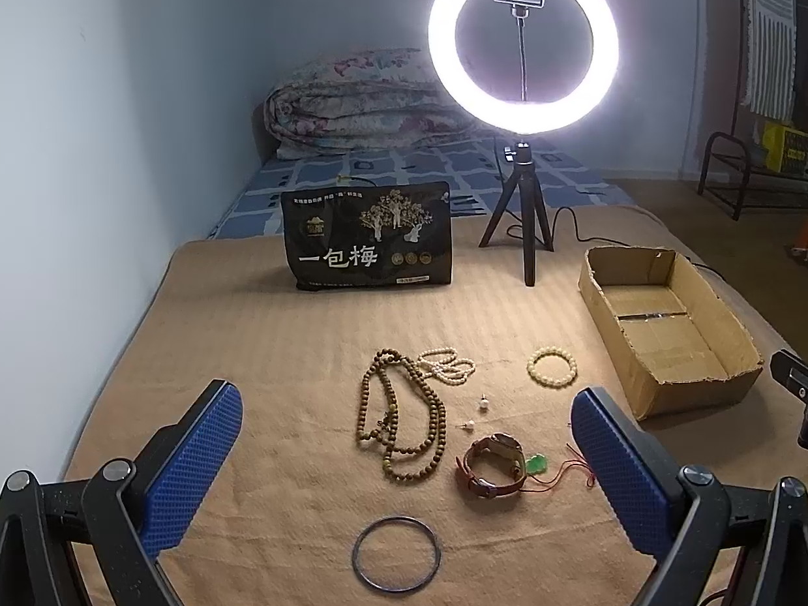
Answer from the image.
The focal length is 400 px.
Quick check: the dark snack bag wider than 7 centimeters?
yes
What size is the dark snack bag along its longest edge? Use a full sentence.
The object referred to as the dark snack bag is roughly 23.8 centimeters long.
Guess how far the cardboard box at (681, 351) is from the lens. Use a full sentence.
The range from the camera to the cardboard box at (681, 351) is 41.3 centimeters.
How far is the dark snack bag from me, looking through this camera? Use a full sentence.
The range from the camera to the dark snack bag is 56.5 centimeters.
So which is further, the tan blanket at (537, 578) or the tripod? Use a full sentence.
Of the tan blanket and the tripod, the more remote from the camera is the tripod.
